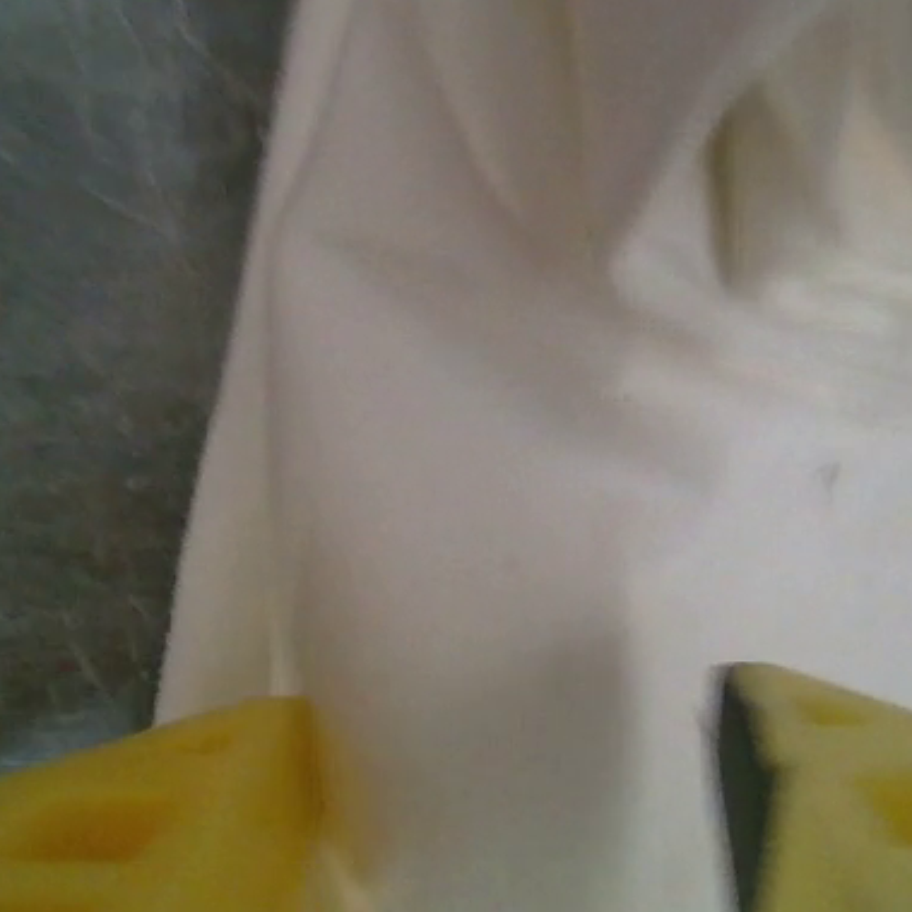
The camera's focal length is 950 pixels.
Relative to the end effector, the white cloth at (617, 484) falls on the right.
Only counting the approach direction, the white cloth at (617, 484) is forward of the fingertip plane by 3.9 centimeters.
